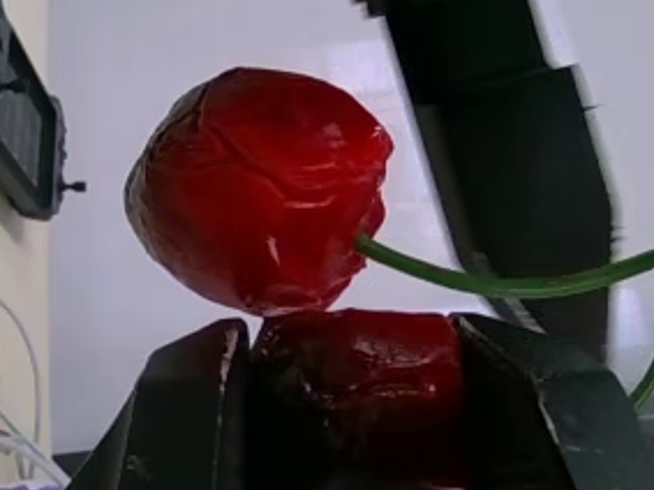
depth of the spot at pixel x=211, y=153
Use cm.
9.3
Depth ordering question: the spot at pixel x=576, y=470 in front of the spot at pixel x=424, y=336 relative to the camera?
yes
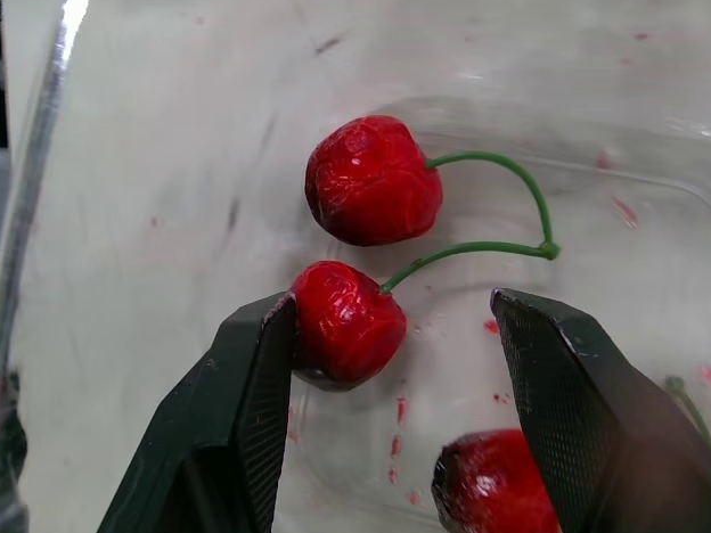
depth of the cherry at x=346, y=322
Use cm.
10.0
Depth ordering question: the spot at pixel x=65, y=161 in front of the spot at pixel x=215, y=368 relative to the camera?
no
